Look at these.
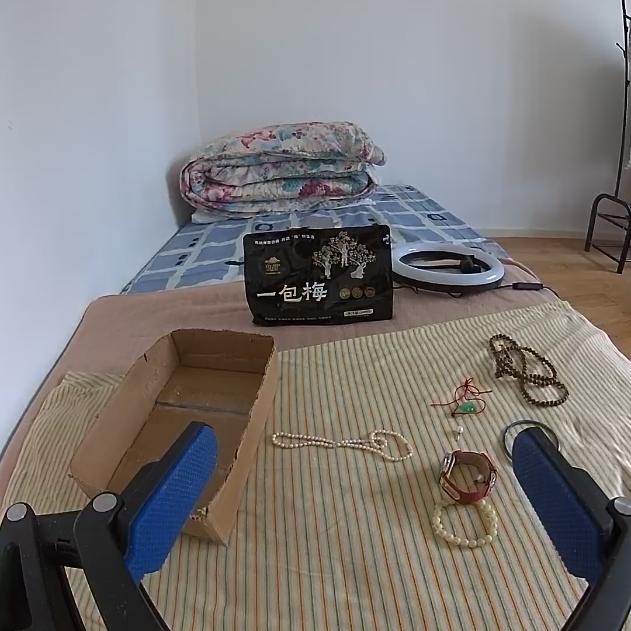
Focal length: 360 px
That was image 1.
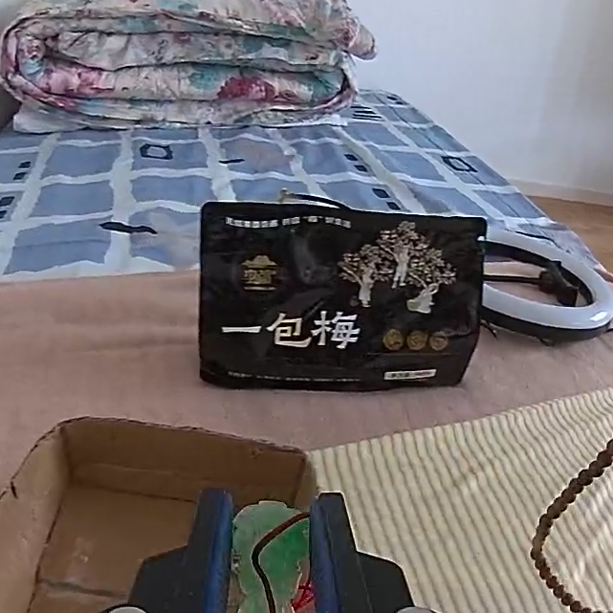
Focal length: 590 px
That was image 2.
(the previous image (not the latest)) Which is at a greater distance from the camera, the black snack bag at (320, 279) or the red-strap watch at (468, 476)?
black snack bag

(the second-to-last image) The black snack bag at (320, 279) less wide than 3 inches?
no

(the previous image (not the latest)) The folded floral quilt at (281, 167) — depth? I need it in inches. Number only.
46.1

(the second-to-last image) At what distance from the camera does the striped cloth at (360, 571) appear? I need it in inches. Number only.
9.9

